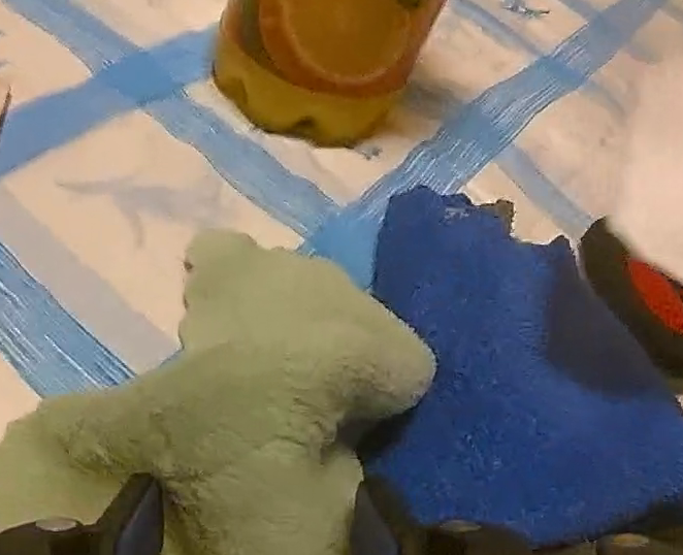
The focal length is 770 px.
Of the two, the spot at (506, 168) and the spot at (587, 372), which is closest to the camera?
spot at (587, 372)

Estimate the camera's range to the spot at (297, 404). I need it in meters. Digits only.
0.151

I need to know if the spot at (214, 106) is closer than 0.1 m to the camera. Yes or no?
No.

What's the z-distance of the spot at (570, 512) from the camera in meters? Digits only.
0.193

Please identify which of the spot at (603, 183) and the spot at (492, 369) is nearest the camera.
spot at (492, 369)

I'd like to know the distance between the spot at (492, 369) and the spot at (587, 372). I need it in meters. Digits only.
0.033

